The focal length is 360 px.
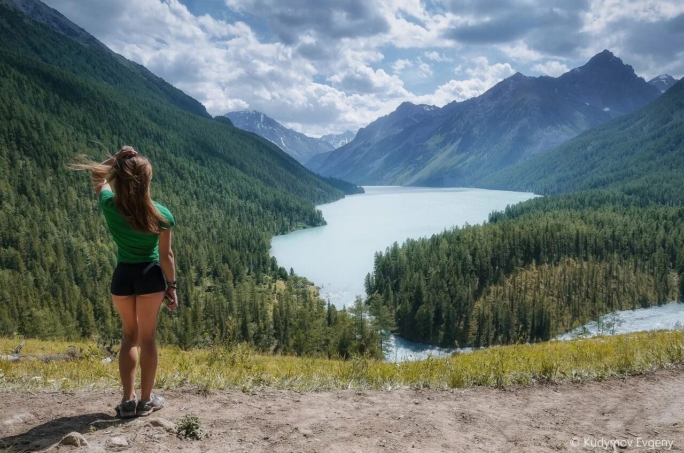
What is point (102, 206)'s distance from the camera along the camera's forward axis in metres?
5.98

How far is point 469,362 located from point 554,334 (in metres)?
82.2

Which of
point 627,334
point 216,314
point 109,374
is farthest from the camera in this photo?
point 216,314

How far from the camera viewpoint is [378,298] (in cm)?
7912

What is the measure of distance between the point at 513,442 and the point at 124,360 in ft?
22.6

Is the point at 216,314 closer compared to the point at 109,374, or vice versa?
the point at 109,374

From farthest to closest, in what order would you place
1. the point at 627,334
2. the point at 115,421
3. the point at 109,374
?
the point at 627,334, the point at 109,374, the point at 115,421

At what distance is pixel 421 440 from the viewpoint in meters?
6.20

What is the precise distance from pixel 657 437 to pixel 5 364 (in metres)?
14.4

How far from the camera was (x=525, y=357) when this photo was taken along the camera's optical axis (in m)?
11.3

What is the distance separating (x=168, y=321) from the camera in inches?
2542

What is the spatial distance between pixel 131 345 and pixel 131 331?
10.4 inches

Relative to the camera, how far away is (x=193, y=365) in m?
9.45

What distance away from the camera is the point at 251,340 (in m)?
66.6

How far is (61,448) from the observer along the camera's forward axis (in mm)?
5148

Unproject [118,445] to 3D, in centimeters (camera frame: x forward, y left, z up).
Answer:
(537, 331, -326)

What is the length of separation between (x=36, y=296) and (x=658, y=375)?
97.2 m

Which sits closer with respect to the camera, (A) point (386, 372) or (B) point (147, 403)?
(B) point (147, 403)

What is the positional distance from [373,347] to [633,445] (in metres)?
47.0

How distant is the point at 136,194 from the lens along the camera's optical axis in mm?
5812

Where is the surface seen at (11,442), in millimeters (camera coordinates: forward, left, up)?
(5441, 4969, -3250)

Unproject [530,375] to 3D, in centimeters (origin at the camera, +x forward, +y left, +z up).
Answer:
(918, -478, -379)

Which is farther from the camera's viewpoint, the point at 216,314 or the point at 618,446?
the point at 216,314
